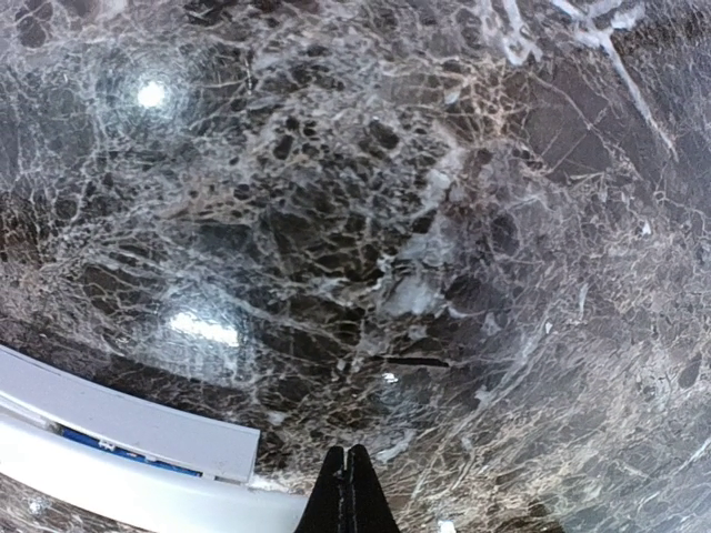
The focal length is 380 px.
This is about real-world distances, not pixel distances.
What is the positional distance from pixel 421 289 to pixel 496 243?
0.073 feet

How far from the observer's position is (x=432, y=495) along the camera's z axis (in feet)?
0.38

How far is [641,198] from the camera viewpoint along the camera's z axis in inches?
3.48

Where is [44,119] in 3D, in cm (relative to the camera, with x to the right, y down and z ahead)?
(-8.1, -4.0, 7.6)

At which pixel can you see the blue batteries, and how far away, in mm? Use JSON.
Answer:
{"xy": [122, 451], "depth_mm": 80}

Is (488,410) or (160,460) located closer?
(160,460)

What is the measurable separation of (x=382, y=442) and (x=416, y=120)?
9.0 cm

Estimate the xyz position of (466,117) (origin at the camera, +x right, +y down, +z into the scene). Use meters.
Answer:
(0.028, -0.035, 0.082)

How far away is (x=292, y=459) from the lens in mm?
107

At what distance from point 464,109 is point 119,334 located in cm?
10.8

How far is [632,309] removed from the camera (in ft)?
0.32

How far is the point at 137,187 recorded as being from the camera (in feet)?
0.27

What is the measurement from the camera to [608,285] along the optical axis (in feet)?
0.31

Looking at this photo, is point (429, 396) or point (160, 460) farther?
point (429, 396)

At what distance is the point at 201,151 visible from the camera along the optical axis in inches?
3.21

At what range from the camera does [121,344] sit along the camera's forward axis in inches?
3.72

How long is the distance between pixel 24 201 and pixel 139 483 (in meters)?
0.08
